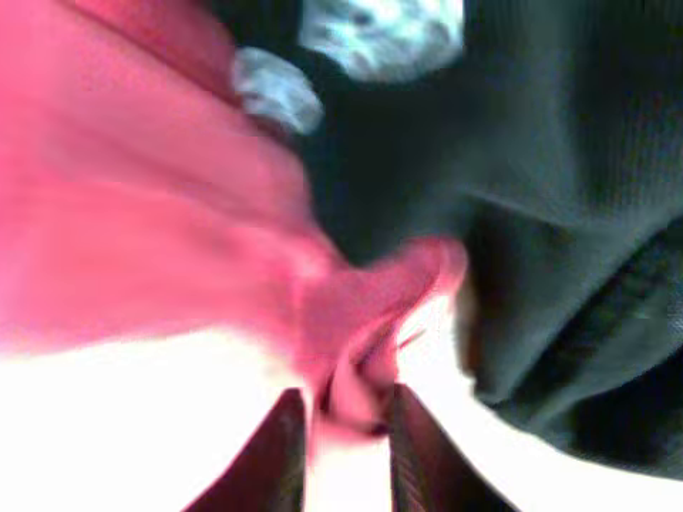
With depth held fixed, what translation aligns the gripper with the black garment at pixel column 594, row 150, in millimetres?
35 millimetres right and 58 millimetres up

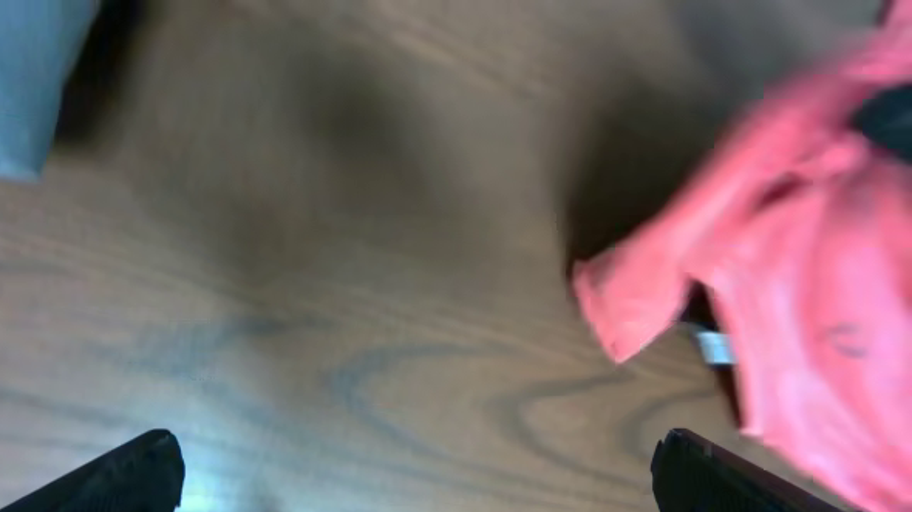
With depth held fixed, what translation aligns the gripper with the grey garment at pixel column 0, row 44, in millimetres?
160 millimetres left and 69 millimetres up

